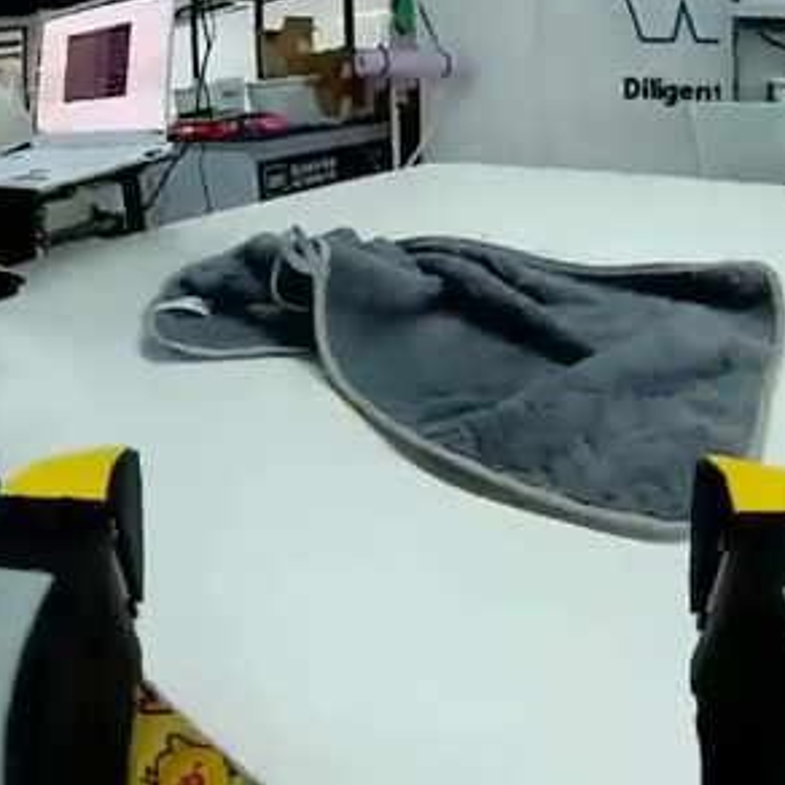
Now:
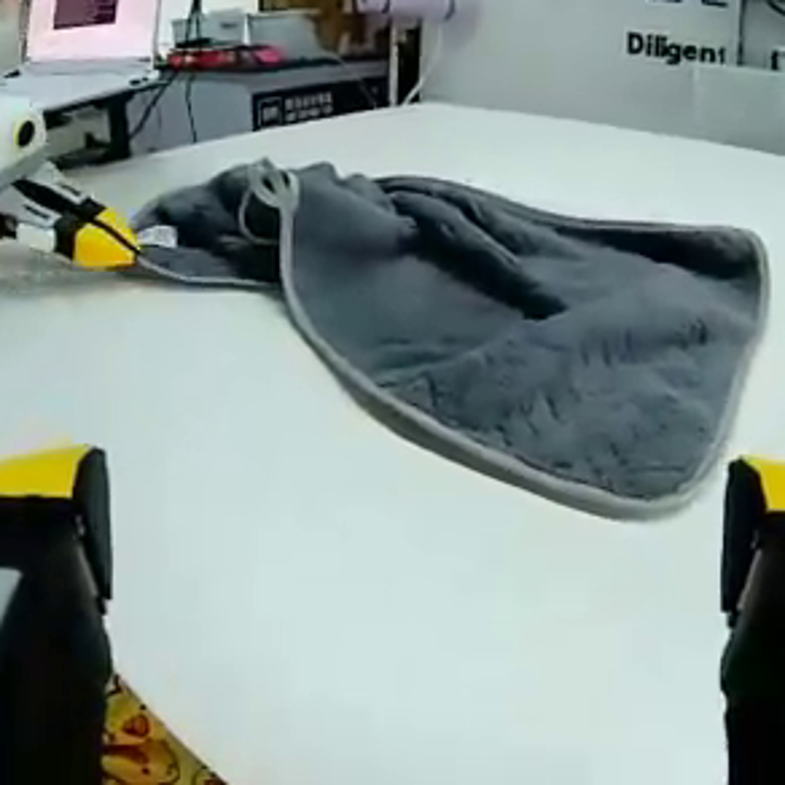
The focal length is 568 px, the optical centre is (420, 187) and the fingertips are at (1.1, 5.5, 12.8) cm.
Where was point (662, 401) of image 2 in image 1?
[694, 430]
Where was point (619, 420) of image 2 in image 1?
[655, 452]
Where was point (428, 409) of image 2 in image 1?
[475, 456]
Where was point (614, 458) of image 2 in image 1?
[656, 487]
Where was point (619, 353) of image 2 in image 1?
[649, 389]
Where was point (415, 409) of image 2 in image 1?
[461, 457]
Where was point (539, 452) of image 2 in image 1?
[584, 488]
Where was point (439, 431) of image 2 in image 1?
[486, 475]
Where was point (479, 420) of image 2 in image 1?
[524, 463]
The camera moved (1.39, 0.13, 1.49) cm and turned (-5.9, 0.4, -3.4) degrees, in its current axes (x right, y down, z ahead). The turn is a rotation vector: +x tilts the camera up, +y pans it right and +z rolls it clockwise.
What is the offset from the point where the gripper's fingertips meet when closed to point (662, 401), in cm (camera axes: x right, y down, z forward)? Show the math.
In image 1: (694, 430)
Lens distortion: too large to triangulate
Depth by eye ≈ 26.5 cm
Right of the camera ≈ 12.7 cm
Down from the camera ≈ 11.3 cm
From the fingertips = (right, down, depth) - fingertips = (12.7, 11.3, 26.5) - (1.1, 5.5, 12.8) = (11.6, 5.8, 13.7) cm
If I closed now, would that point be between the fingertips? no
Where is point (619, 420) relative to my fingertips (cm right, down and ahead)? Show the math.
In image 1: (655, 452)
Lens distortion: too large to triangulate
Depth by eye ≈ 25.3 cm
Right of the camera ≈ 9.9 cm
Down from the camera ≈ 11.6 cm
From the fingertips = (right, down, depth) - fingertips = (9.9, 11.6, 25.3) - (1.1, 5.5, 12.8) = (8.8, 6.1, 12.5) cm
If I closed now, would that point be between the fingertips? no
